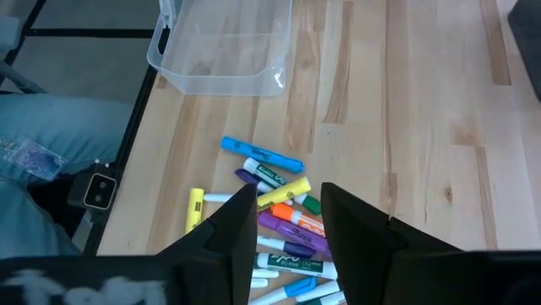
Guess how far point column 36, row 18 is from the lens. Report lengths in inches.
Depth: 73.6 inches.

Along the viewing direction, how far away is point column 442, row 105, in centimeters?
The depth is 37.9 centimeters.

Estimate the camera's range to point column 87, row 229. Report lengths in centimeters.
Its depth is about 38.3 centimeters.

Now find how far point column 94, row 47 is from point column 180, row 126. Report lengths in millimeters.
Roughly 1690 millimeters.

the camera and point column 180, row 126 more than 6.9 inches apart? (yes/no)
yes

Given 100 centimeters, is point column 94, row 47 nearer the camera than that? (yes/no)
no

